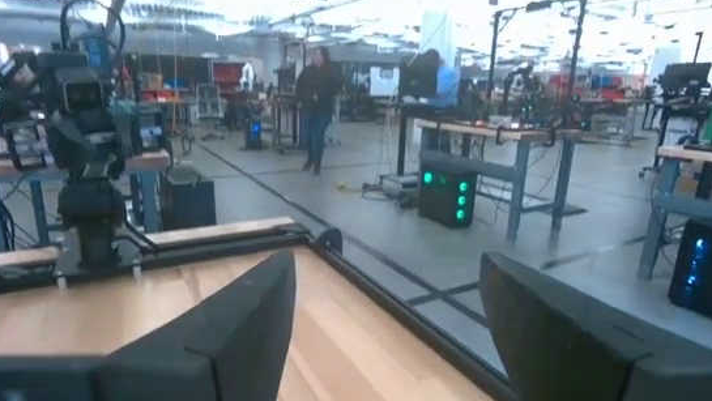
**If you measured straight from point (451, 191) to point (695, 257) with a ruler, what would you get? Report lengths in metres.**
I'd say 1.80 m.

**What depth does the camera see point (17, 290) at? Report lengths in metres.**
Its depth is about 0.62 m.

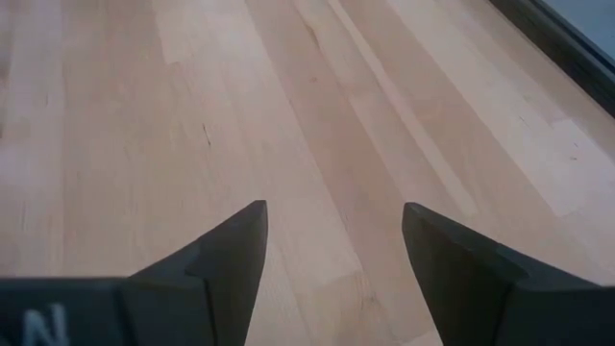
**If you measured straight from point (228, 209) to point (504, 83) with a ruler, what would you get? Report lengths in metres.**
I'd say 0.26 m.

**What depth does the camera see point (561, 212) at? Report lengths in metres.**
Its depth is about 0.22 m.

